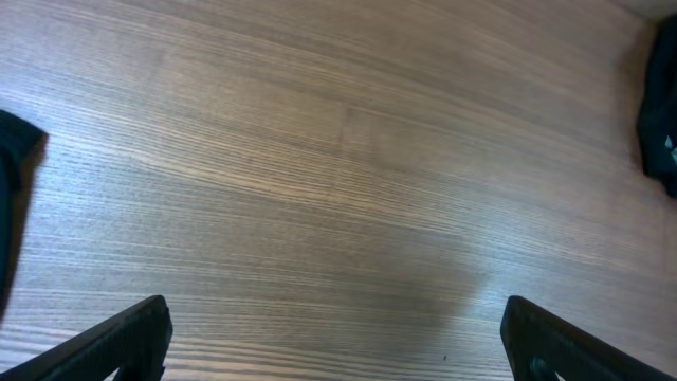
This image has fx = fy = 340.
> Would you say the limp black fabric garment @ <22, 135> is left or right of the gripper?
left
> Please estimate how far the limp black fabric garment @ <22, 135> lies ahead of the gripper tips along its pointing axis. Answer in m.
roughly 0.152 m
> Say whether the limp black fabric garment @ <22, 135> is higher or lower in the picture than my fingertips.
higher
